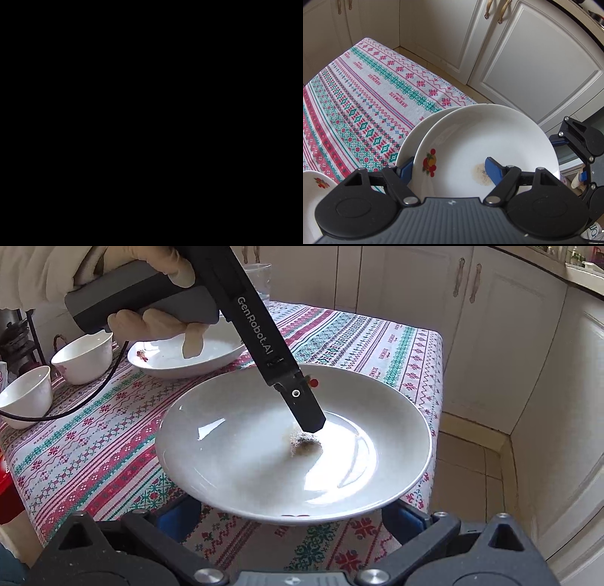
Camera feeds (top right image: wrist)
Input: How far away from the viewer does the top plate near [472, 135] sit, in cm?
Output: 16.7 cm.
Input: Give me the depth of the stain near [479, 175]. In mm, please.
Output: 154 mm.
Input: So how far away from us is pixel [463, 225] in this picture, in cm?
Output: 4.5 cm.
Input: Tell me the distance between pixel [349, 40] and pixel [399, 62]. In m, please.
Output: 0.674 m.
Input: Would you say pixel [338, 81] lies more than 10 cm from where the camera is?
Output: Yes.
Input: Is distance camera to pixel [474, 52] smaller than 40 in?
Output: Yes.
